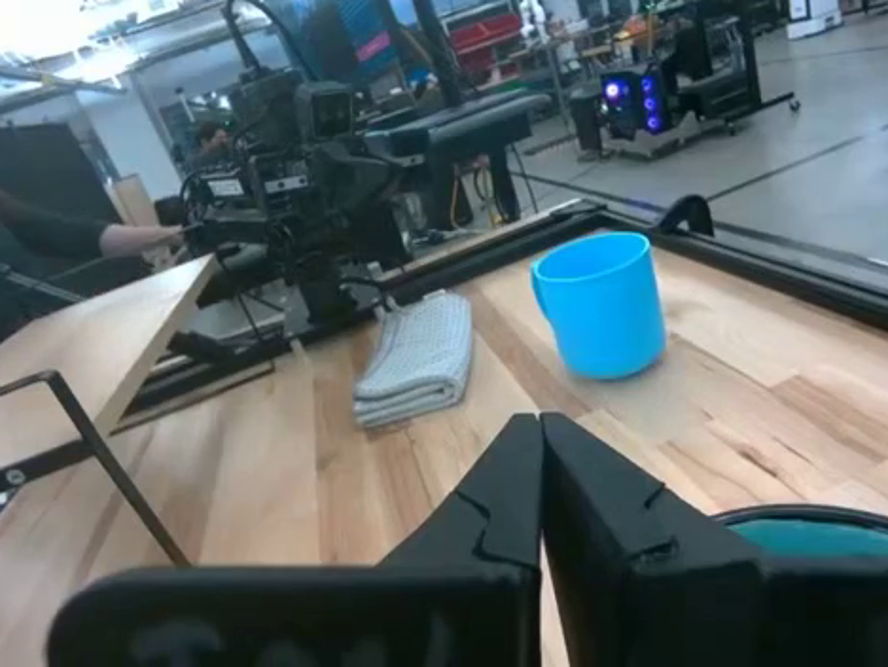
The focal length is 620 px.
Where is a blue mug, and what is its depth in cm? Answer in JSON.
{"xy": [593, 277], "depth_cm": 41.9}
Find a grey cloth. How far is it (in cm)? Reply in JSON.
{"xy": [411, 381], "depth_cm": 50.9}
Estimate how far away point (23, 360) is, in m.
0.468
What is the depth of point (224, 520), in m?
0.461
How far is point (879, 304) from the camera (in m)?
0.424
